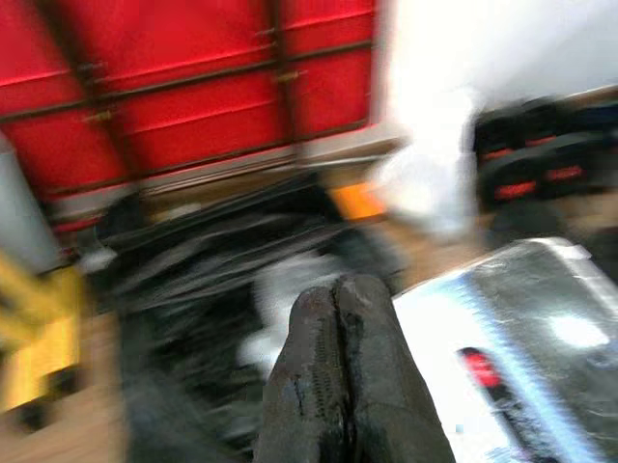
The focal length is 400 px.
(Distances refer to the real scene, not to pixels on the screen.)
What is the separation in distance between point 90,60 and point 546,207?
1088 millimetres

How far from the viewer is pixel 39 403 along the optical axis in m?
0.835

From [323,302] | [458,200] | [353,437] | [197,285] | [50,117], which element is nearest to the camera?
[353,437]

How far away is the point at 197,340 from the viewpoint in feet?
2.558

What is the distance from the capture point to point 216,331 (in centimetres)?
79.5

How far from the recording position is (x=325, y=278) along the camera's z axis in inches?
28.19

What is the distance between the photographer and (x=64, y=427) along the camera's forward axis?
0.849m

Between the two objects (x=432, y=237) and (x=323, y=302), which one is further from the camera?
(x=432, y=237)

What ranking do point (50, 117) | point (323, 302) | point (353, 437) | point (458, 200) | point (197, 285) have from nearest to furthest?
point (353, 437)
point (323, 302)
point (197, 285)
point (50, 117)
point (458, 200)

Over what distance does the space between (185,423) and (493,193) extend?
0.869m

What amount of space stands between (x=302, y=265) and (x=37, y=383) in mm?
663

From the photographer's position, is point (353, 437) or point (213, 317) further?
point (213, 317)

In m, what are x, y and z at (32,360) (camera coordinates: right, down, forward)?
(-0.633, 0.291, 0.883)

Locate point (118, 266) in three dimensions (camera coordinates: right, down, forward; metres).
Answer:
(-0.367, 0.067, 0.740)

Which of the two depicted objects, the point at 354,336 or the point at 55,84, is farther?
the point at 55,84

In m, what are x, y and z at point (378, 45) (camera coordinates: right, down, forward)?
(0.148, -0.422, 0.889)

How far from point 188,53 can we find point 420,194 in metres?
0.631

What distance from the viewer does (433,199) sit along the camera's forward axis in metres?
0.998

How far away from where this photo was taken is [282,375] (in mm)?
68

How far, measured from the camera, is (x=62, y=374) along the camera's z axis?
33.95 inches

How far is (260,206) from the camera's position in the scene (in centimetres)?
77.3

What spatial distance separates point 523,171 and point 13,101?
1142 mm

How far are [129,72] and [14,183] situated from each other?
325 millimetres
